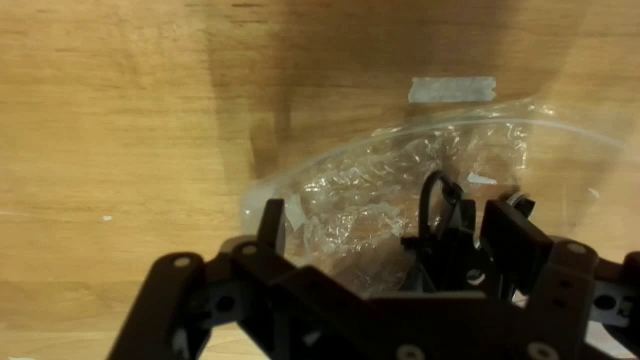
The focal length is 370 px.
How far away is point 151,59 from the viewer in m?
0.156

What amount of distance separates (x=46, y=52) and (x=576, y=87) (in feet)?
0.768

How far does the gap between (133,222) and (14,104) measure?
8.4 cm

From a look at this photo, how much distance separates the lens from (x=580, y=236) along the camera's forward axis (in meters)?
0.241

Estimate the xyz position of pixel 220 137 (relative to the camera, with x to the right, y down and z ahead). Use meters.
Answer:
(-0.050, -0.022, 0.183)

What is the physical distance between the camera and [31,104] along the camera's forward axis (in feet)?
0.552

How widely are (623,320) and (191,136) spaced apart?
0.184 metres

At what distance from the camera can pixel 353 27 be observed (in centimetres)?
15.1

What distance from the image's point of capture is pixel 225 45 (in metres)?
0.153

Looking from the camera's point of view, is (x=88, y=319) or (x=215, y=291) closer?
(x=215, y=291)

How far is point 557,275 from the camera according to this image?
95 millimetres

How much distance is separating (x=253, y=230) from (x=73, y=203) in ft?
0.336

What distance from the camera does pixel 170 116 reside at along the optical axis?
175 millimetres

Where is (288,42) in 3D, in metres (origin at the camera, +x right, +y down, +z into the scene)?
(-0.014, -0.058, 0.154)

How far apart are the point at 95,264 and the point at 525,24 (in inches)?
11.03

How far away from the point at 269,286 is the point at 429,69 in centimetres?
12.0

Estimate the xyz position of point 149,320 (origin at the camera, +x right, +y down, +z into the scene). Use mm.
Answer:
(-39, 32, 84)

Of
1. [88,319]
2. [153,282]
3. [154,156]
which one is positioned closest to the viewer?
[153,282]

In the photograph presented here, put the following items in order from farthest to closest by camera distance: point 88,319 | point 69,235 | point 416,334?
point 88,319, point 69,235, point 416,334

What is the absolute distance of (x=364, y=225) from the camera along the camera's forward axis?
223 mm

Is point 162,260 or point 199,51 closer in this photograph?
point 162,260

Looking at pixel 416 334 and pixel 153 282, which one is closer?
pixel 416 334

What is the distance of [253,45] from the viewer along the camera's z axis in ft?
0.505
